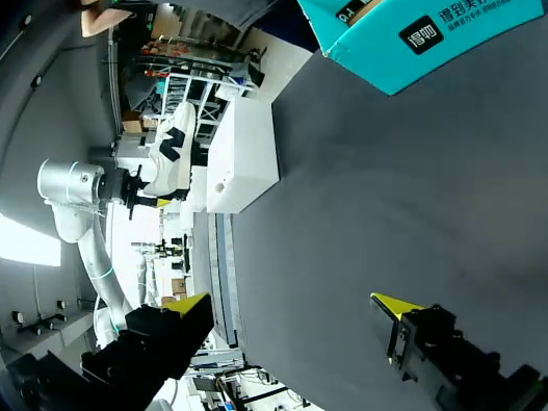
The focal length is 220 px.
Query: Between the spot at x=183, y=221 and the shoe at x=174, y=149, how far is it? Use m. Answer in a sentence.
Result: Measured point to point, the shoe at x=174, y=149 and the spot at x=183, y=221 are 2.35m apart.
Query: Which lies at the greater depth: the shoe at x=174, y=149 or the spot at x=218, y=117? Answer in a sentence.
Result: Ranking the shoe at x=174, y=149 and the spot at x=218, y=117 by depth, the farther comes out as the spot at x=218, y=117.
Query: How far does the camera sit from the spot at x=129, y=159? Use m. Answer in a sentence.
Result: As far as I can tell, the spot at x=129, y=159 is 4.26m from the camera.
Query: What's the depth to the spot at x=392, y=127? Use m. Answer in a sentence.
Result: The spot at x=392, y=127 is at a depth of 0.31m.
Query: Guess how far the spot at x=183, y=221 is from the lens. Use m. Answer in a sentence.
Result: In camera coordinates, the spot at x=183, y=221 has a depth of 2.63m.
Query: distance from camera to the spot at x=243, y=348? Use m. Answer in a sentence.
Result: The scene depth at the spot at x=243, y=348 is 0.90m.
Query: If I'm looking through this camera, how far away is the spot at x=330, y=329? Use m. Answer in a sentence.
Result: In this image, the depth of the spot at x=330, y=329 is roughly 0.41m.
